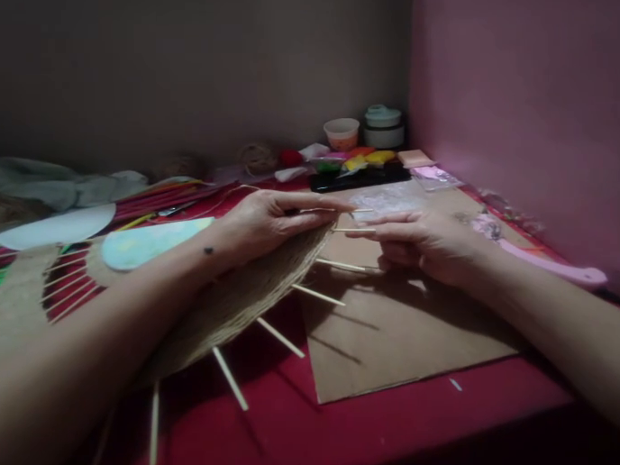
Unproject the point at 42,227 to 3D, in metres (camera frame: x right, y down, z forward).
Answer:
(-0.361, -0.013, 0.441)

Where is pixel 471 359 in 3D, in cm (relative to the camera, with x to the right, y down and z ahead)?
(12.2, 12.5, 22.0)

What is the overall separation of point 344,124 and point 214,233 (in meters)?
0.409

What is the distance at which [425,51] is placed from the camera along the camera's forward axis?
0.346m

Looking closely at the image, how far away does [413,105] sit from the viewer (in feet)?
1.461

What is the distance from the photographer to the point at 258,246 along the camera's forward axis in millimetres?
227

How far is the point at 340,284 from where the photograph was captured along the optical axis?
0.295 meters

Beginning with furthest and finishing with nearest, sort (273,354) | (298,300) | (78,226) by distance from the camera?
(78,226)
(298,300)
(273,354)

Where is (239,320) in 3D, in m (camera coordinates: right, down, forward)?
(-0.050, 0.086, 0.235)

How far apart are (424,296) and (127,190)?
0.511 meters

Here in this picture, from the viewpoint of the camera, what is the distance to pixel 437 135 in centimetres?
40.5

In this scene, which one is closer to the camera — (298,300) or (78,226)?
(298,300)

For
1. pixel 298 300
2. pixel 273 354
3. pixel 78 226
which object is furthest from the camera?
pixel 78 226

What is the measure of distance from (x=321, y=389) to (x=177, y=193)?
422 mm

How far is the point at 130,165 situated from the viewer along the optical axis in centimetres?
51.6

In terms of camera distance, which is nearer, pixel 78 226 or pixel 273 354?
pixel 273 354

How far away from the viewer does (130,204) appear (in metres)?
0.474

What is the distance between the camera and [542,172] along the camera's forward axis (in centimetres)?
26.8

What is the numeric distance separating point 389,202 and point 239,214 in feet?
0.774

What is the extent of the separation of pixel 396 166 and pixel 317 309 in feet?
1.174

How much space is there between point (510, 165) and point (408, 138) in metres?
0.249

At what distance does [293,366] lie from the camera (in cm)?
24.9
